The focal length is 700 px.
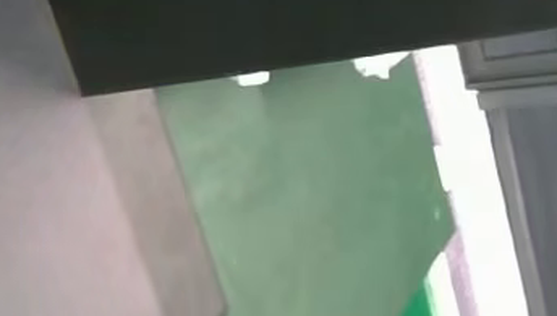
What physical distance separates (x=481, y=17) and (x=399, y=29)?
0.077 ft

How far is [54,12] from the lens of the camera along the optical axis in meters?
0.271

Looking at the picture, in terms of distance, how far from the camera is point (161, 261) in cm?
32.3

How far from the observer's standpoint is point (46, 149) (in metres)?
0.272

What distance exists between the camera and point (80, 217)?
28.6 cm

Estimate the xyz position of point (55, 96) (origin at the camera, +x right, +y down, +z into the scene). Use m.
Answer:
(-0.089, -0.025, 0.275)

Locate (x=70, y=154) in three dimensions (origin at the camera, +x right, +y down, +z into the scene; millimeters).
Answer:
(-84, -2, 282)

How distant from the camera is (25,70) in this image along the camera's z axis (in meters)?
0.263

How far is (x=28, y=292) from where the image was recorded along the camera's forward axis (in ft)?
0.871

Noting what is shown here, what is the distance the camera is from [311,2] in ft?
0.672

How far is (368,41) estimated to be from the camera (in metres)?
0.200

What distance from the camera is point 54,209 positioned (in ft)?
0.902

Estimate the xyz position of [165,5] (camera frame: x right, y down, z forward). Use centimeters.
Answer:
(-3.9, -5.3, 23.6)
